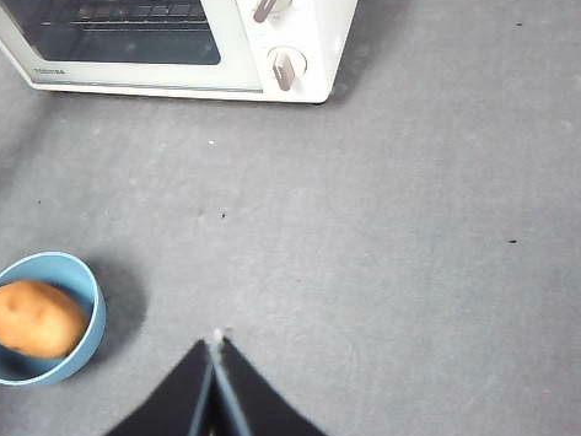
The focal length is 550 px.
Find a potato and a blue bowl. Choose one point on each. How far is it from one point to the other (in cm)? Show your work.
Potato: at (28, 315), depth: about 46.1 cm
Blue bowl: at (12, 369), depth: about 48.1 cm
Gap across the image: about 5.3 cm
Depth gap = 48.1 - 46.1 = 2.0 cm
Total distance = sqrt(gap across the image^2 + depth gap^2) = sqrt(5.3^2 + 2.0^2) = 5.7 cm
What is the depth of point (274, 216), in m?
0.520
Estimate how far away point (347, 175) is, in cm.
52.1
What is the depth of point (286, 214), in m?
0.518
